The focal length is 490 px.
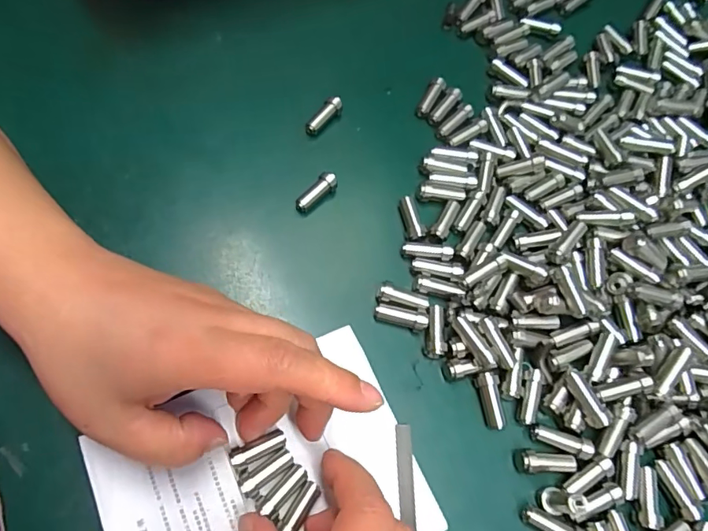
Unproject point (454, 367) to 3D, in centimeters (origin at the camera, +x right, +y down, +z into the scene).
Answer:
(4.9, 5.1, 25.2)

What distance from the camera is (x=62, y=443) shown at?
215 millimetres

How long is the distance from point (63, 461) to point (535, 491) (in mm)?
221

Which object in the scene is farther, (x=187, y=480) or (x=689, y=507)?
(x=689, y=507)

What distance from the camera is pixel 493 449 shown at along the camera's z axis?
0.250 m

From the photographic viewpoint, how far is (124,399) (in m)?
0.177

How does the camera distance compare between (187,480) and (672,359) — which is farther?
(672,359)

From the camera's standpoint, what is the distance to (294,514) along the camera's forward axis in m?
0.215

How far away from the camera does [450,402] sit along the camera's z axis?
0.255 m

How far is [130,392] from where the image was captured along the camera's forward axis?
17.6 centimetres

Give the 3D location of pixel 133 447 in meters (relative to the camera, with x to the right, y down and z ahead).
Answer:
(-0.087, 0.072, 0.186)

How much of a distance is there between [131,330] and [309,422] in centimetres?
8.5

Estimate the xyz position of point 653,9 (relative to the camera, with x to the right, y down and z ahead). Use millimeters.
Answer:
(208, -179, 371)

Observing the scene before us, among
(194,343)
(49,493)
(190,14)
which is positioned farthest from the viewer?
(190,14)

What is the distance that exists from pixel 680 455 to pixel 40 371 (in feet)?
0.951

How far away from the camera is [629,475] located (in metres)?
0.247

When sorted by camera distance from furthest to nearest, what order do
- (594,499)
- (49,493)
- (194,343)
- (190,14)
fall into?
(190,14), (594,499), (49,493), (194,343)

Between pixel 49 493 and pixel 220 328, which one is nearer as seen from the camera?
pixel 220 328

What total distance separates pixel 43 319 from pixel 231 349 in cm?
7.6

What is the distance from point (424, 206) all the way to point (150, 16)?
229 millimetres

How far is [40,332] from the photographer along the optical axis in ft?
0.588

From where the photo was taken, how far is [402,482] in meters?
0.232

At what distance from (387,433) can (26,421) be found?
0.560ft
